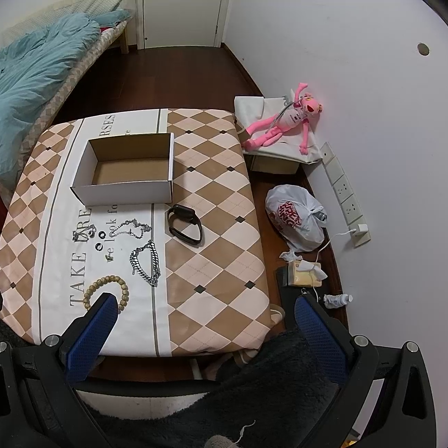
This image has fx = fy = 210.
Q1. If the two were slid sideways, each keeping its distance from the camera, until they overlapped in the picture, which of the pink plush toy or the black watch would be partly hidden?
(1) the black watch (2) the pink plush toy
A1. (2) the pink plush toy

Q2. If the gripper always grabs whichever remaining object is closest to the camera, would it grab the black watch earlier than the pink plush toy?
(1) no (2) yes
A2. (2) yes

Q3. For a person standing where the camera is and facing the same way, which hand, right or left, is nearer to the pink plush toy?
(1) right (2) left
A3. (1) right

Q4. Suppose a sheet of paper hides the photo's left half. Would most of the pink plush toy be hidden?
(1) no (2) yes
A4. (1) no

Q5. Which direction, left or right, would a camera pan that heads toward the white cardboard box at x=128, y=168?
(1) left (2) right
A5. (1) left

